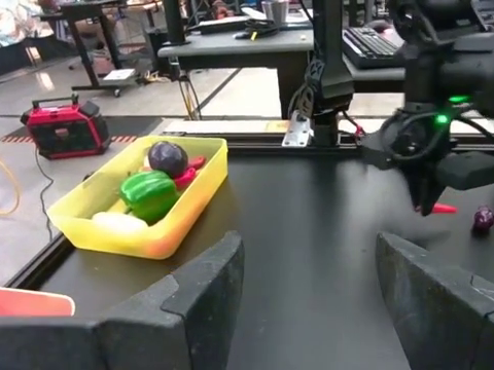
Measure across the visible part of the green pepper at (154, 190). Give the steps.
Actual span ≈ 7.4 cm
Endpoints: (128, 209), (171, 180)
Span in the image = √((171 - 128)² + (209 - 180)²) = 52 px
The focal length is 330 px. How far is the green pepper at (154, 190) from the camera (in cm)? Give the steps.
Depth = focal length × actual span / span in the image = 330 × 7.4 / 52 = 47.0 cm
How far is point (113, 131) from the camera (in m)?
3.05
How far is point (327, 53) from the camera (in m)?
0.55
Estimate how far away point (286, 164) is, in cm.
64.3
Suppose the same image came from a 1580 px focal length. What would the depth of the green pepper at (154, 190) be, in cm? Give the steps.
Depth = focal length × actual span / span in the image = 1580 × 7.4 / 52 = 224.8 cm
